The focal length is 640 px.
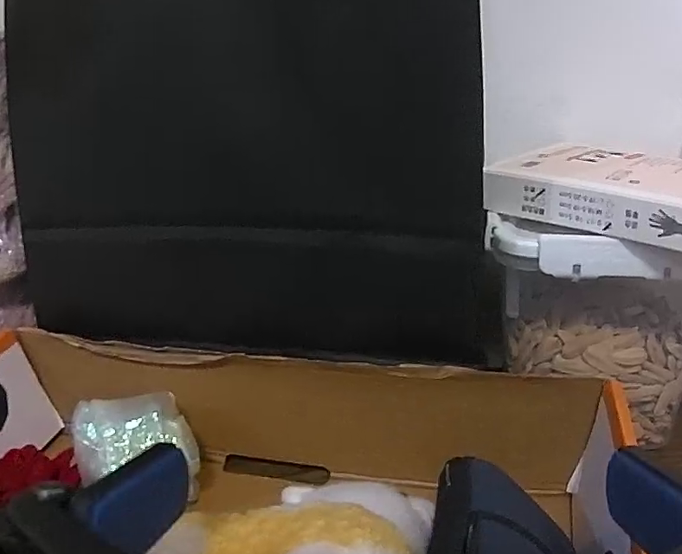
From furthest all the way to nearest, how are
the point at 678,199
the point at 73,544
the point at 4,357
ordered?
the point at 4,357 > the point at 678,199 > the point at 73,544

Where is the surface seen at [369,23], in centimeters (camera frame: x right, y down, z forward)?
(1.0, -10.4, 24.9)

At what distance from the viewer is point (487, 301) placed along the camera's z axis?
289 mm

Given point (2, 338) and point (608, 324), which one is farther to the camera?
point (2, 338)

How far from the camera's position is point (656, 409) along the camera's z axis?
302mm

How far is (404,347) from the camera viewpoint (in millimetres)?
300

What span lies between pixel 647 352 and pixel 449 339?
0.10 meters

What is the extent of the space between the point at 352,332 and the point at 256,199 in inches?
3.04

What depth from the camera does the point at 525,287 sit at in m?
0.30

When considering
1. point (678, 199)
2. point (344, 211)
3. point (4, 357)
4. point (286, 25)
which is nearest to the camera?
point (678, 199)

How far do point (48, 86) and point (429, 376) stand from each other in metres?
0.24

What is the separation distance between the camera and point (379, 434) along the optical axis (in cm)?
30.3

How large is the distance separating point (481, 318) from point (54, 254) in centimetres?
23.2

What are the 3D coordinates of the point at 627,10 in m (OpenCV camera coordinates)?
(0.163, -0.157, 0.325)

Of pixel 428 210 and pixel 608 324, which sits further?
pixel 608 324

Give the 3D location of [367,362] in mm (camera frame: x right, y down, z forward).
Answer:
(12, 40, 303)

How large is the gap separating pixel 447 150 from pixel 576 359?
4.92 inches

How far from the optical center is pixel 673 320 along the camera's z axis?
28.7cm

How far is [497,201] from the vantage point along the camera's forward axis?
298 mm

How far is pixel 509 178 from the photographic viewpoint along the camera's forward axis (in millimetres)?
292

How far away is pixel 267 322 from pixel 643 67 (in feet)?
0.85

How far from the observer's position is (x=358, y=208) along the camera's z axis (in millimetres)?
282

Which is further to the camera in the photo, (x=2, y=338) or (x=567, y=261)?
(x=2, y=338)
